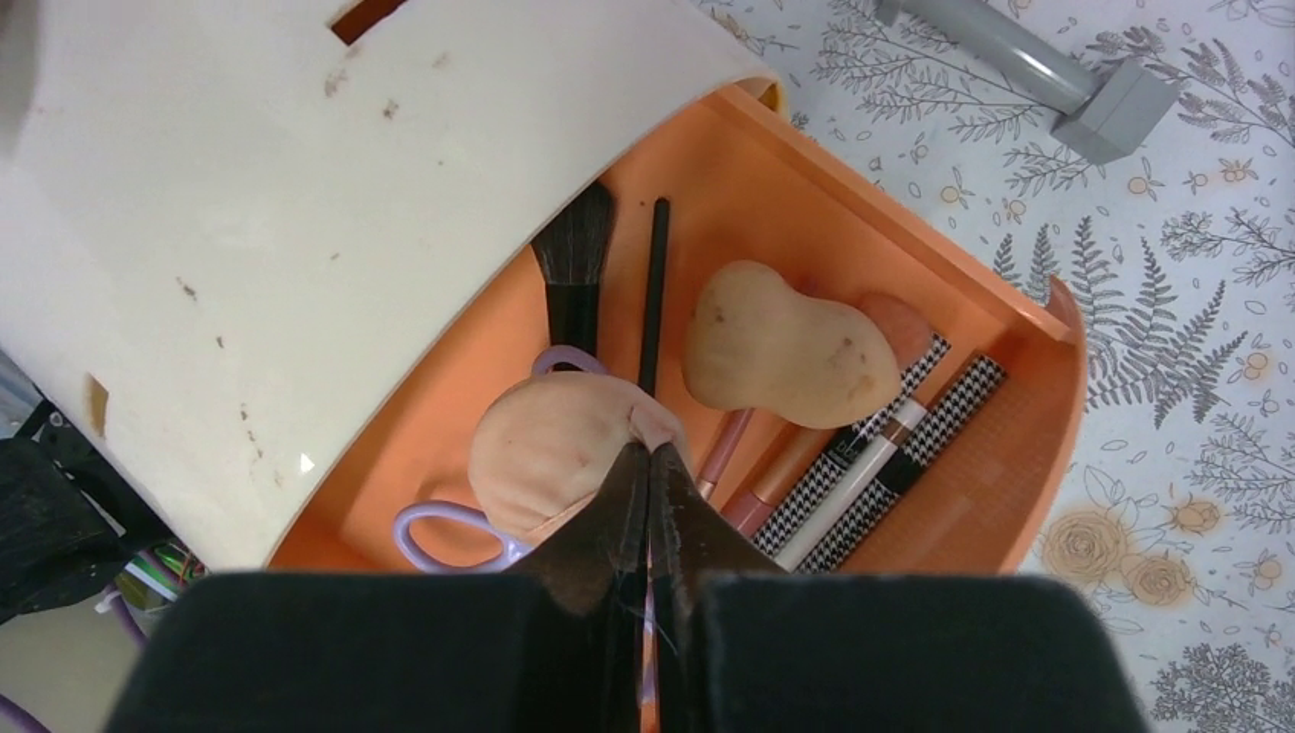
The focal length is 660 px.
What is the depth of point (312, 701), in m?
0.030
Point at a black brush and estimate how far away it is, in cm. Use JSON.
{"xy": [574, 275], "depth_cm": 18.4}
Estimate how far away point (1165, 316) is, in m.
0.330
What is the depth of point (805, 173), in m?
0.174
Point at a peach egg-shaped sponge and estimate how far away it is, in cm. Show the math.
Pixel: (787, 344)
Edges: (688, 323), (901, 379)
Apparent size = √((901 - 688)² + (379 - 323)²) = 220 px
Physical size ≈ 5.4 cm
Depth = focal length × physical size / apparent size = 660 × 5.4 / 220 = 16.2 cm
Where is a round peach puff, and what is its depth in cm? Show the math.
Pixel: (550, 445)
Edges: (475, 496), (642, 392)
Apparent size = √((642 - 475)² + (496 - 392)²) = 197 px
Physical size ≈ 4.6 cm
Depth = focal length × physical size / apparent size = 660 × 4.6 / 197 = 15.4 cm
